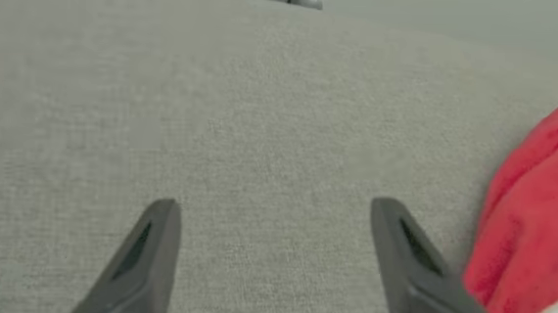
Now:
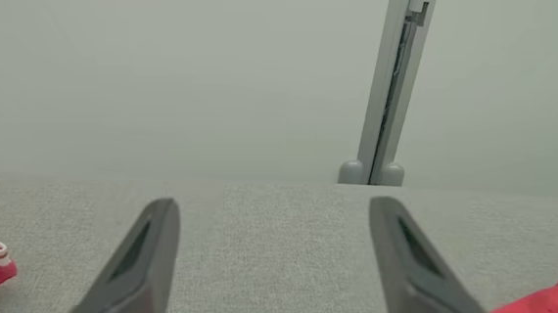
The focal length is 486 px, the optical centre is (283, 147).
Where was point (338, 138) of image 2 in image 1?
out of view
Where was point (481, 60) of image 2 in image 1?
out of view
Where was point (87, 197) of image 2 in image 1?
out of view
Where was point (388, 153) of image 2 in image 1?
out of view
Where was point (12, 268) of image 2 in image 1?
out of view
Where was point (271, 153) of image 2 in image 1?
out of view
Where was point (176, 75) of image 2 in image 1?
out of view
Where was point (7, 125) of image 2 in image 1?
out of view
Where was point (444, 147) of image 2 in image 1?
out of view
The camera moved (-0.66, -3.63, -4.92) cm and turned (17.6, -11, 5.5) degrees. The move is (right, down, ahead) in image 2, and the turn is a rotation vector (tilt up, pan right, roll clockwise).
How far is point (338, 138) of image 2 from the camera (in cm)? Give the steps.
In image 1: out of view, so can't triangulate
Estimated depth: about 78.6 cm
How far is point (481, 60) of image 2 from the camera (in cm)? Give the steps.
In image 1: out of view, so can't triangulate
Estimated depth: about 75.0 cm
